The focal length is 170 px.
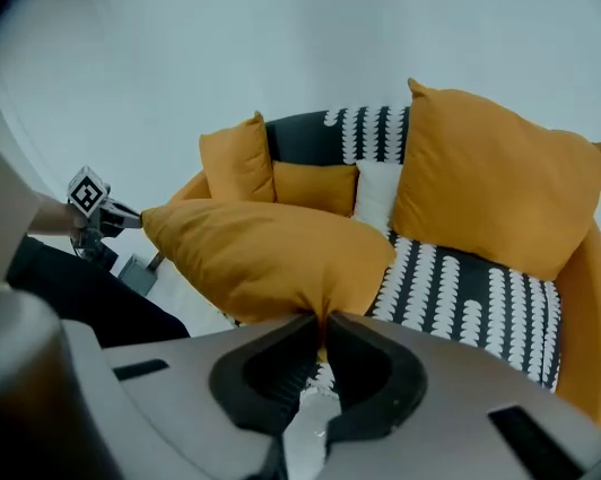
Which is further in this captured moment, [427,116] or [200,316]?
[200,316]

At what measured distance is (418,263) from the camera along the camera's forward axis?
36.5cm

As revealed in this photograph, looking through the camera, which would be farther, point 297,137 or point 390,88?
point 297,137

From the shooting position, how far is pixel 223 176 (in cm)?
71.6

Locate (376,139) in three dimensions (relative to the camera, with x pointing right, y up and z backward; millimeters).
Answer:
(216, 292, -413)

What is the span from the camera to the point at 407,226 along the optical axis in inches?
15.05

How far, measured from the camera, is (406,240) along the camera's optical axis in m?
0.416

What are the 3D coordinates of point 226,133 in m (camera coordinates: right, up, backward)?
(-0.313, 0.424, -0.604)

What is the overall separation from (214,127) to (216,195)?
0.414 m

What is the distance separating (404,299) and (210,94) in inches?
45.17

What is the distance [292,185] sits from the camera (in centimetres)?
60.6

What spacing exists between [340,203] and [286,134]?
345 mm

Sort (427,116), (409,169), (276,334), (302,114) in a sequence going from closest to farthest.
1. (276,334)
2. (427,116)
3. (409,169)
4. (302,114)

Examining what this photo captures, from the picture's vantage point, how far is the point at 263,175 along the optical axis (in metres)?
0.626

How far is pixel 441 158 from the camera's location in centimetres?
24.0

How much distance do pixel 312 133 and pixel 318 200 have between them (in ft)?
0.775

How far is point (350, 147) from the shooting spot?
0.474m

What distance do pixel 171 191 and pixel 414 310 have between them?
191.3 cm

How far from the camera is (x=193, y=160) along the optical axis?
1.189m

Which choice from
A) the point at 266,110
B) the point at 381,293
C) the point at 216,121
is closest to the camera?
the point at 381,293

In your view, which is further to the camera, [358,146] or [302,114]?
[302,114]

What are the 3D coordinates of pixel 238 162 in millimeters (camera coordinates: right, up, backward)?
(-242, 293, -605)

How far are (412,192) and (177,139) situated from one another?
5.537 ft
